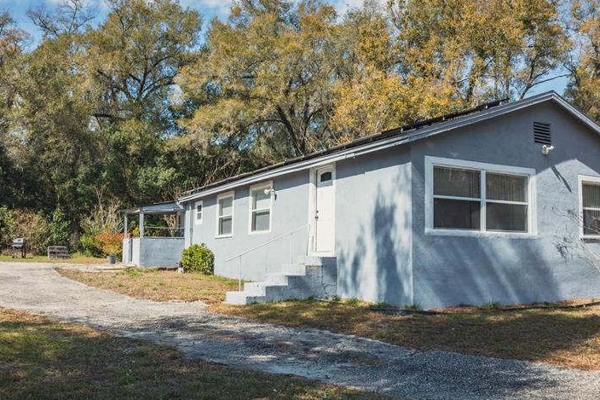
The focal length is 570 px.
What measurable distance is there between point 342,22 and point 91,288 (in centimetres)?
2080

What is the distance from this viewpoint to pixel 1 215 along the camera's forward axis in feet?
87.9

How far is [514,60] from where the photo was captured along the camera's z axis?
26.8 m

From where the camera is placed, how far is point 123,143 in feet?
99.0

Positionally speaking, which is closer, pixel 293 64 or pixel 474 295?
pixel 474 295

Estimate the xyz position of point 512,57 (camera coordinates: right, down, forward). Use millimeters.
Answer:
(9886, -6598, 26668)

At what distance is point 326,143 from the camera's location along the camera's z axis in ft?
103

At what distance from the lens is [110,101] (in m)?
32.1

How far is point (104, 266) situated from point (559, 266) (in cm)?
1572

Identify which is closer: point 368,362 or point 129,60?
point 368,362

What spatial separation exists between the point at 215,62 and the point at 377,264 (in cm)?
1915

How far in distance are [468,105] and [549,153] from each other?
14.3 m

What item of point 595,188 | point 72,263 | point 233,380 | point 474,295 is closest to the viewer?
point 233,380

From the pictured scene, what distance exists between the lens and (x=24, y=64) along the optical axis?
28461mm

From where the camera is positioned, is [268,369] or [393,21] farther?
[393,21]

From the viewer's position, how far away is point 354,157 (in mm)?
11922

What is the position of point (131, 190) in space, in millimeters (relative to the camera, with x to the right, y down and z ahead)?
(-9070, -491, 30510)

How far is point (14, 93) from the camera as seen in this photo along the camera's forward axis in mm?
28490

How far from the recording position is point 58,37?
3373 centimetres

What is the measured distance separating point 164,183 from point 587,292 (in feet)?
70.8

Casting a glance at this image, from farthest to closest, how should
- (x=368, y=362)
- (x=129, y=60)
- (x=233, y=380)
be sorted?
(x=129, y=60), (x=368, y=362), (x=233, y=380)

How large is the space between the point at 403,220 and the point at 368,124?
15617mm

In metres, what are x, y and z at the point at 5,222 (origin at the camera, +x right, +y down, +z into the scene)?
(-13.99, 1.06, 26.81)
